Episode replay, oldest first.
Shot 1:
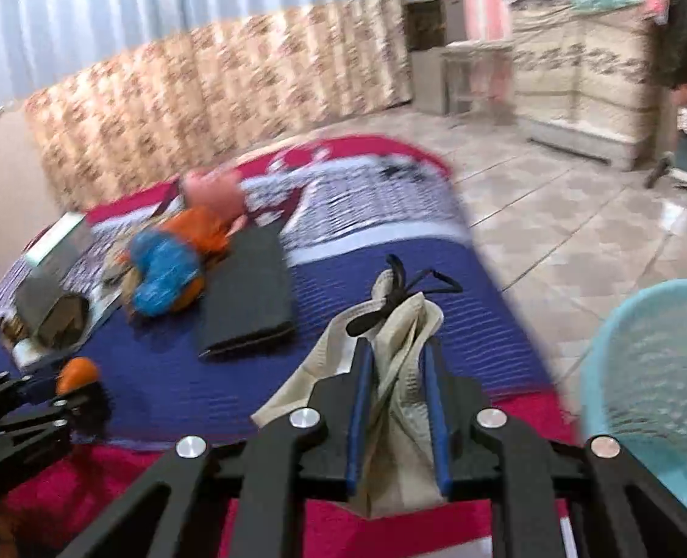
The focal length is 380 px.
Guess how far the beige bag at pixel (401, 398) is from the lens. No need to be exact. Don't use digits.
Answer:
Eleven centimetres.
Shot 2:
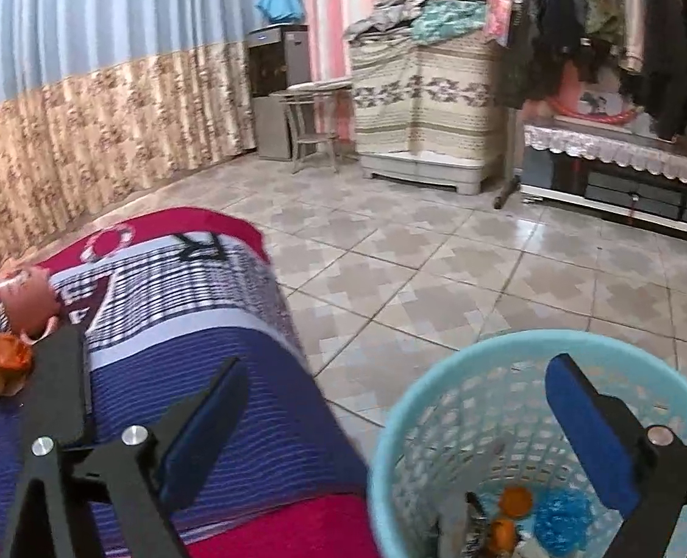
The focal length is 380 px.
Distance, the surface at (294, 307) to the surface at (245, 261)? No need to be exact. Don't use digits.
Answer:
Seventy-four centimetres.
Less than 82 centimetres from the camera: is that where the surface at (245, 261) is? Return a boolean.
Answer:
True
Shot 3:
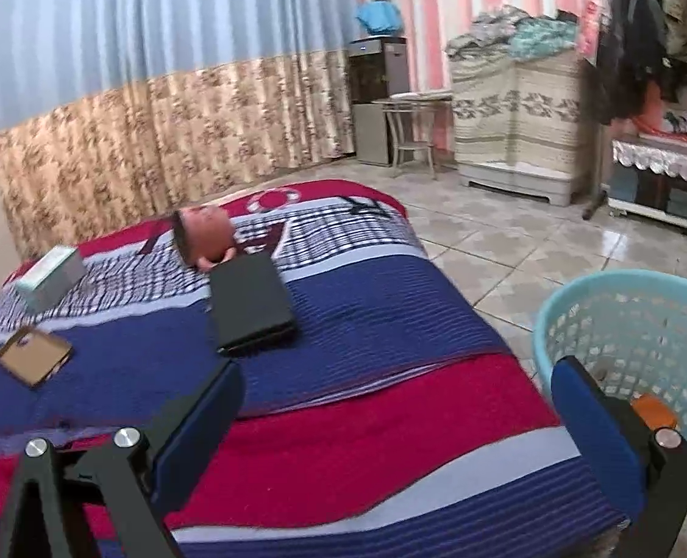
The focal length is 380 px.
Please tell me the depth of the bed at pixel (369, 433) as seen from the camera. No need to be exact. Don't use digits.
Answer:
Twenty-three centimetres.
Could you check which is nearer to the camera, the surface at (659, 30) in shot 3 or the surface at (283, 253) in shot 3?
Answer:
The surface at (283, 253) in shot 3.
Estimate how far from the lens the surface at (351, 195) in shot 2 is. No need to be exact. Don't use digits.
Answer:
One hundred ninety-five centimetres.
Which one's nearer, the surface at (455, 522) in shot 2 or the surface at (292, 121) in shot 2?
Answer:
The surface at (455, 522) in shot 2.
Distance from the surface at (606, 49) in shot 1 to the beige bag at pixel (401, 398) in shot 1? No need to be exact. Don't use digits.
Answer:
One hundred ninety centimetres.
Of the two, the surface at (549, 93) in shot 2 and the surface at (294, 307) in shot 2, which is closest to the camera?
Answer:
The surface at (294, 307) in shot 2.
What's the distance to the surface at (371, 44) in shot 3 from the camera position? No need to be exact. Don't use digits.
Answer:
Two hundred forty-two centimetres.
